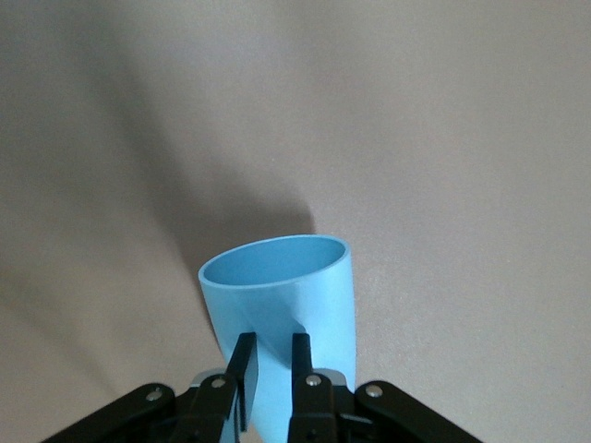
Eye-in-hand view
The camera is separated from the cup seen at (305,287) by 6.1 inches.
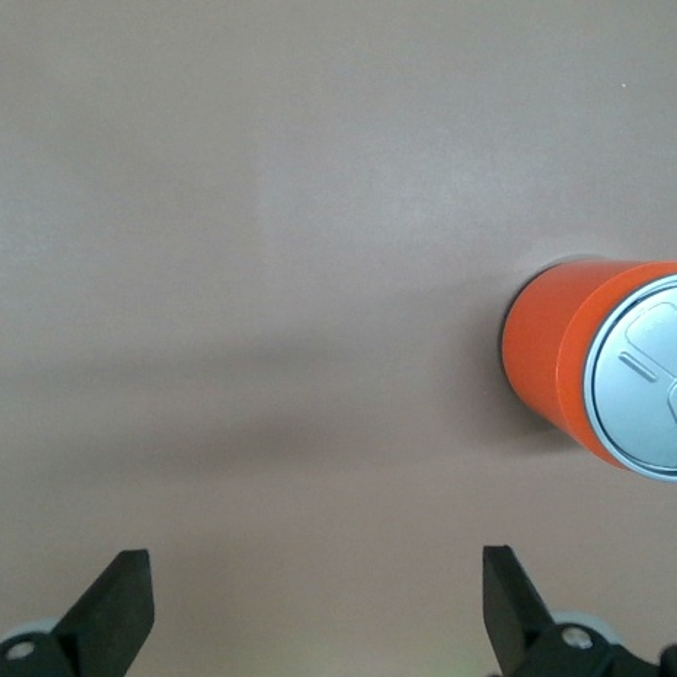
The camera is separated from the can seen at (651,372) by 16.8 inches.
